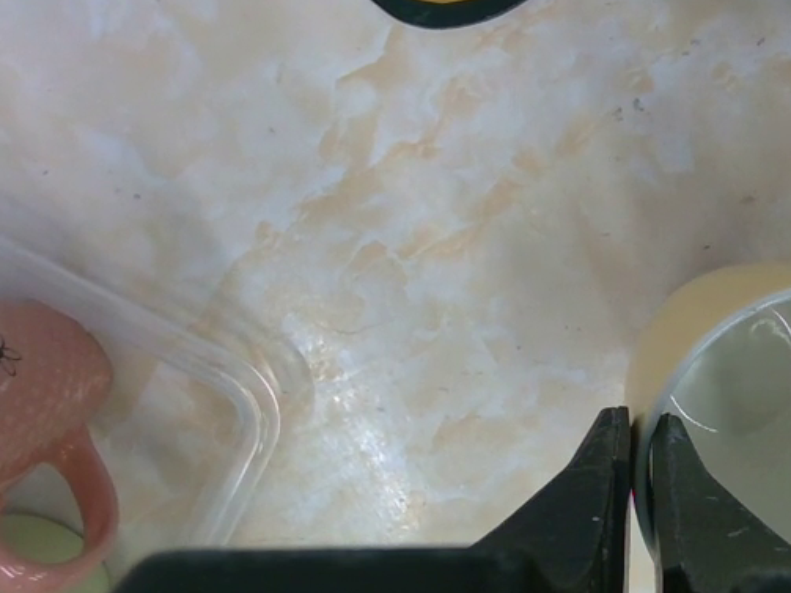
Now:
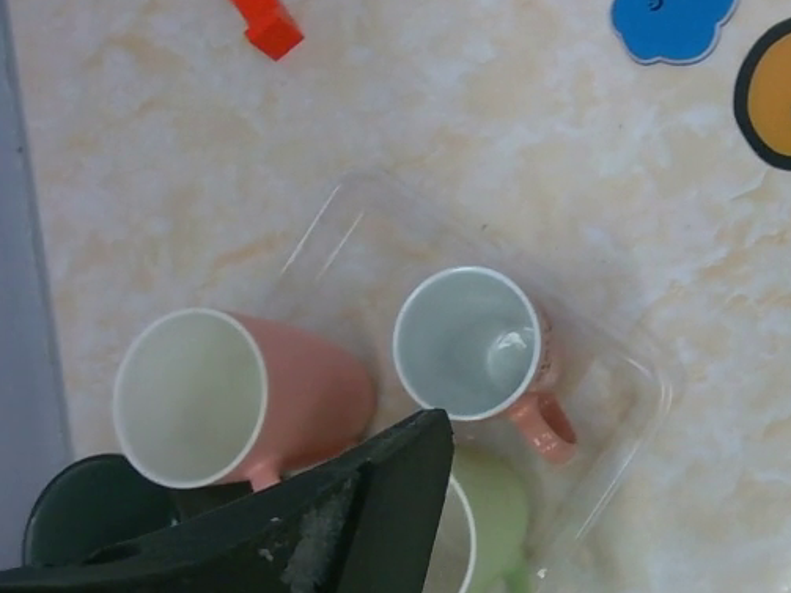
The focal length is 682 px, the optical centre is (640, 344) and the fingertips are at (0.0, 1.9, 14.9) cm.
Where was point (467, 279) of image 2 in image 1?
out of view
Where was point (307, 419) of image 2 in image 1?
out of view
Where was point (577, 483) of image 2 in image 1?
[177, 528]
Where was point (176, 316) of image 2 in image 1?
out of view
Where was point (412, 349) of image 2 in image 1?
out of view
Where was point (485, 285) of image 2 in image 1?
out of view
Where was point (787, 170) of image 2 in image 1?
[424, 28]
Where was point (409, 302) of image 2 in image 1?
out of view
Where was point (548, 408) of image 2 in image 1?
[73, 456]
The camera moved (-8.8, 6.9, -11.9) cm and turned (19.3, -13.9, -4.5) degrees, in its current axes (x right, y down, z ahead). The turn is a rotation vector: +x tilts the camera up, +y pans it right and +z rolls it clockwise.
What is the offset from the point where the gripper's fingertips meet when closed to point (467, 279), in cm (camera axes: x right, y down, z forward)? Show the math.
Same point in image 1: out of view, so can't triangulate
Depth by eye ~ 30.9 cm
Right of the camera = (x - centre x) * depth / focal length = (467 - 640) * 30.9 / 682 = -7.8 cm
Down from the camera = (y - centre y) * depth / focal length = (279 - 344) * 30.9 / 682 = -2.9 cm
Offset = (right, down, depth) - fingertips = (-7.8, -2.9, 30.9) - (0.0, 1.9, 14.9) = (-7.8, -4.8, 16.0) cm
Between the fingers? no
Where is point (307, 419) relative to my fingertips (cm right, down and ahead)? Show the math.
Same point in image 1: out of view, so can't triangulate
Depth by eye ~ 32.4 cm
Right of the camera = (x - centre x) * depth / focal length = (307 - 640) * 32.4 / 682 = -15.8 cm
Down from the camera = (y - centre y) * depth / focal length = (419 - 344) * 32.4 / 682 = 3.6 cm
Offset = (right, down, depth) - fingertips = (-15.8, 3.6, 32.4) - (0.0, 1.9, 14.9) = (-15.8, 1.7, 17.5) cm
Between the fingers? no
